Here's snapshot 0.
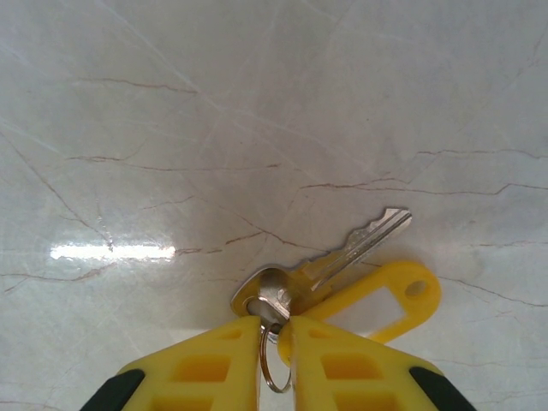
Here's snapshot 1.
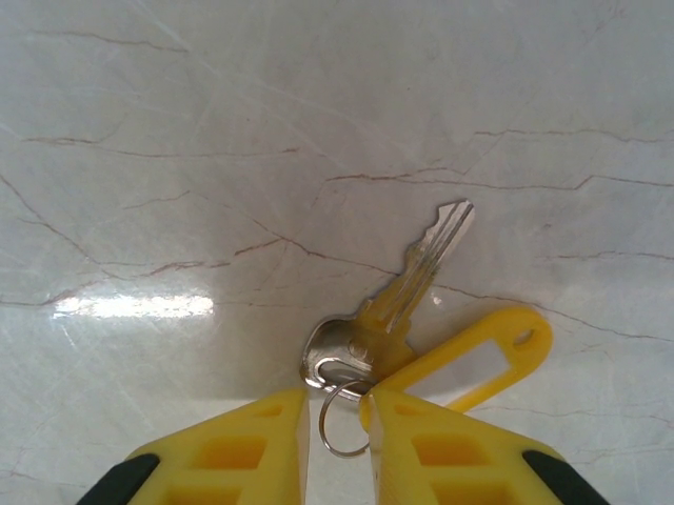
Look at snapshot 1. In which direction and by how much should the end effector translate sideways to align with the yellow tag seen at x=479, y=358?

right by 33 mm

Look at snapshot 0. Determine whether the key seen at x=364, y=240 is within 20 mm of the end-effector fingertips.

no

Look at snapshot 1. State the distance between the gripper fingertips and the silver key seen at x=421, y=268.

around 37 mm

